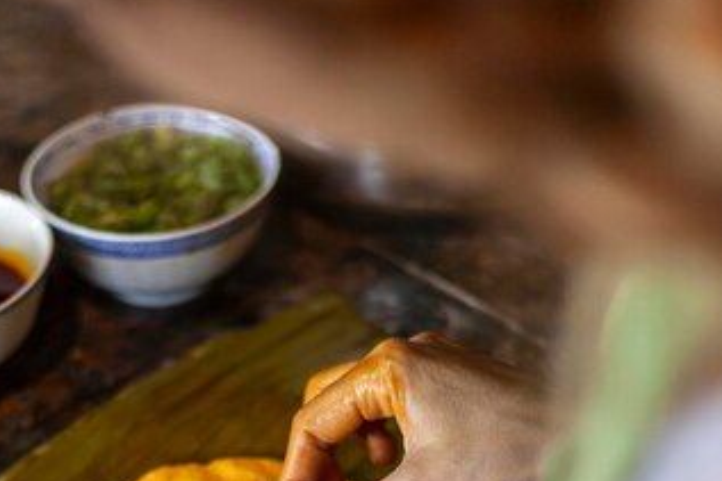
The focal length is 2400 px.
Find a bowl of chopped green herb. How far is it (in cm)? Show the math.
Pixel: (153, 197)
Edge pixels: (28, 199), (272, 192)
Size in pixels = sqrt((272 - 28)**2 + (199 - 192)**2) = 244 px
Real size ~ 11.8 cm
Distance from the camera = focal length * real size / size in pixels = 2400 * 11.8 / 244 = 116.1 cm
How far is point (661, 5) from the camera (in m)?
0.591
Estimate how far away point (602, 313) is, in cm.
63.9
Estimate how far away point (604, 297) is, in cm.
63.7
